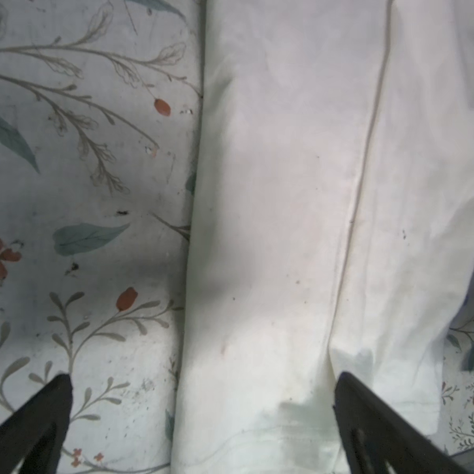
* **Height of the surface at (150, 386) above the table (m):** 0.000
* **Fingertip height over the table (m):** 0.046
